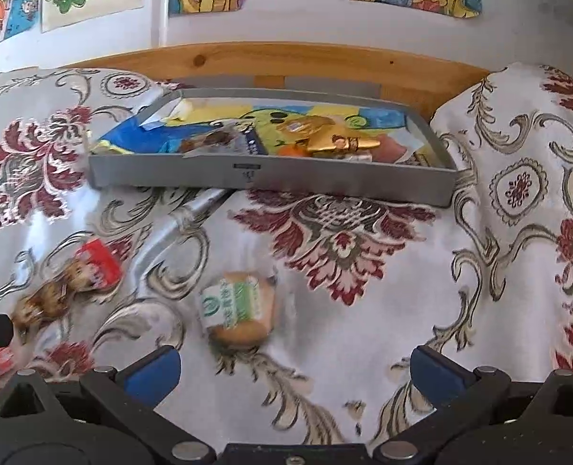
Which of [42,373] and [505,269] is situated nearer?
[42,373]

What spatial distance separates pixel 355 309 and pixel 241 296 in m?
0.08

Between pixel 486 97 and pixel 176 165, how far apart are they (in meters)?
0.36

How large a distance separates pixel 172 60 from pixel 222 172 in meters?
0.32

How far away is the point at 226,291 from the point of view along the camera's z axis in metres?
0.22

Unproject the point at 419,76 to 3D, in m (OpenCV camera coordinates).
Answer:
(0.192, -0.232, 0.459)

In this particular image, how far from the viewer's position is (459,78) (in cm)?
44.8

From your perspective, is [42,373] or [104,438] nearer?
[104,438]

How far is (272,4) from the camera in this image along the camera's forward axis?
0.50m

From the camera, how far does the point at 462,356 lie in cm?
19.4

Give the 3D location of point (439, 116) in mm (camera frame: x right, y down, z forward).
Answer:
(188, -149, 398)

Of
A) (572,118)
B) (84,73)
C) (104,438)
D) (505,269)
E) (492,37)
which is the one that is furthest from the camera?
(492,37)

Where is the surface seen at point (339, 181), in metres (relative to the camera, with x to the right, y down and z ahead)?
(0.044, -0.044, 0.295)

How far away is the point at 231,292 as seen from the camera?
0.22 metres

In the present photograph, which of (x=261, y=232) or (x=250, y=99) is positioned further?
(x=250, y=99)

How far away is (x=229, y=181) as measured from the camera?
0.31 m

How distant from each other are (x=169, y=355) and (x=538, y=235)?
245mm

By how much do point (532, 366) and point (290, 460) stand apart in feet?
0.54

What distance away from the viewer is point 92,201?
33.3 centimetres

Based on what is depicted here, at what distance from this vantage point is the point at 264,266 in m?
0.26

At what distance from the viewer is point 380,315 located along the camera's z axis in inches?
8.86

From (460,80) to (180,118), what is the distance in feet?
1.35

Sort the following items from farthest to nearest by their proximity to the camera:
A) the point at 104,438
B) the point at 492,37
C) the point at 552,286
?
the point at 492,37 → the point at 552,286 → the point at 104,438
